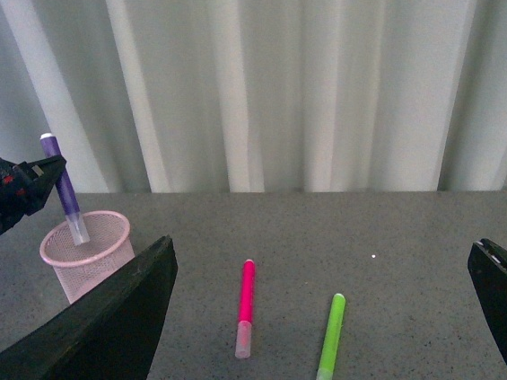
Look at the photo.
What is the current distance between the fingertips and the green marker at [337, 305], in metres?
0.344 m
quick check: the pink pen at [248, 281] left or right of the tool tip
left
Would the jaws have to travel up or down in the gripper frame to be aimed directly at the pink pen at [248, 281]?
down
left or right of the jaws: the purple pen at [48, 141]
left
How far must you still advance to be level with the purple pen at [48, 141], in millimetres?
256 mm
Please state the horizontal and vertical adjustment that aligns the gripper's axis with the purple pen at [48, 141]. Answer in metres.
left 0.257 m and down 0.090 m
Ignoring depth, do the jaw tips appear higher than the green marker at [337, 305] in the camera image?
yes
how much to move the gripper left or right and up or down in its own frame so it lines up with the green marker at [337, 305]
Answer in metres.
right 0.050 m and down 0.274 m
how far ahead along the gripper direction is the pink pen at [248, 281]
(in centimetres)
23.9 cm
